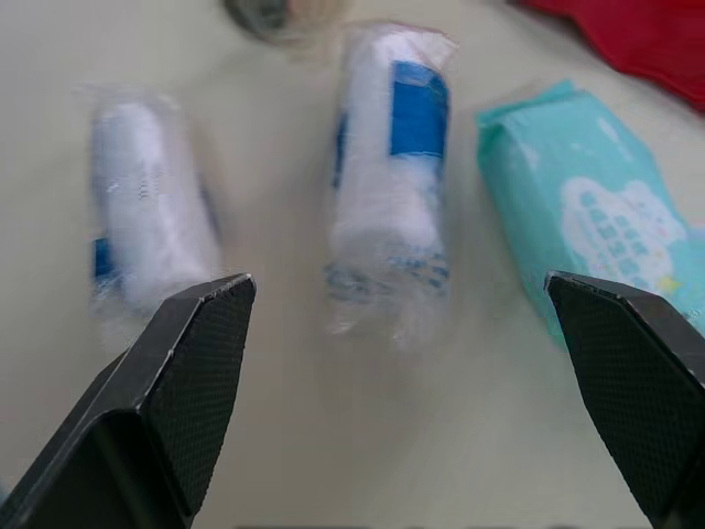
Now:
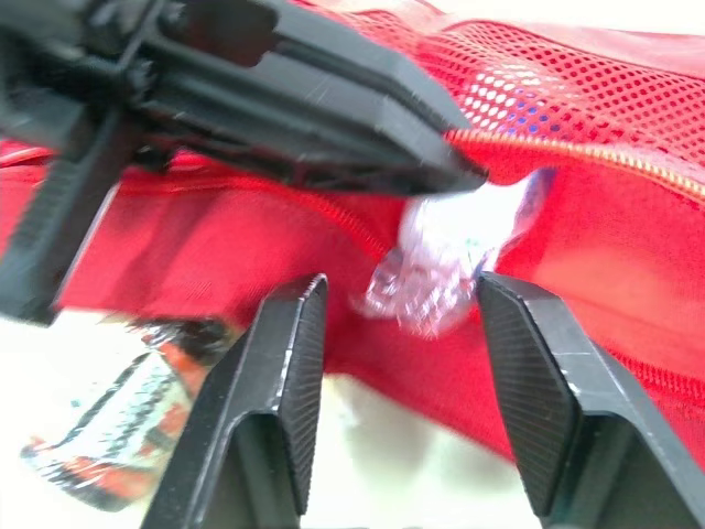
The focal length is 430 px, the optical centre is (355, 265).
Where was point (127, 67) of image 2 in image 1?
out of view
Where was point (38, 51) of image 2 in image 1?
out of view
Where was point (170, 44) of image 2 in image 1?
out of view
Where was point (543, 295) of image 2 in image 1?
on the gripper
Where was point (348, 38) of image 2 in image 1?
out of view
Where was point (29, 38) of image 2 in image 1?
out of view
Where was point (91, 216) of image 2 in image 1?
out of view
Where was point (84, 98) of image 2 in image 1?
out of view
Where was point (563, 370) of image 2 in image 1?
on the gripper
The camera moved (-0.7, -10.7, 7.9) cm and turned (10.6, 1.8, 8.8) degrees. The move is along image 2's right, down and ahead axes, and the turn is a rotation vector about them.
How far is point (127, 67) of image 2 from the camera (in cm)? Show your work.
Same point in image 1: out of view, so can't triangulate
Depth ~ 7.4 cm
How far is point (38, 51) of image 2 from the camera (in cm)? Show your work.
Same point in image 1: out of view, so can't triangulate
Depth ~ 7.0 cm
